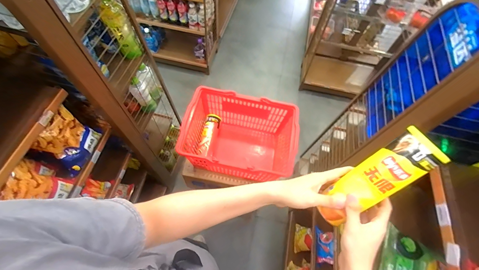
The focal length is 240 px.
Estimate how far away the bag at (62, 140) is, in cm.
70.2
